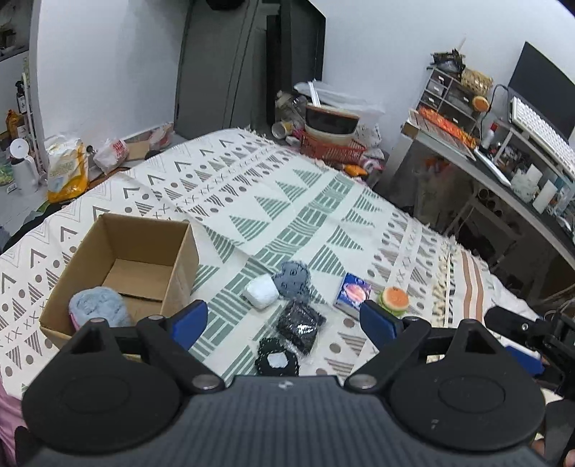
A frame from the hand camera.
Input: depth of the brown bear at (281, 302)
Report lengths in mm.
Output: Can't see any brown bear.
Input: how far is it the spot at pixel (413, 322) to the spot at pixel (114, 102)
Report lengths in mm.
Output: 1577
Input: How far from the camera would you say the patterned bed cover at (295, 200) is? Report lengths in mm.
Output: 574
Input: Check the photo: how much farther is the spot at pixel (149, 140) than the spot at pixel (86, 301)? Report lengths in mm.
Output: 1121
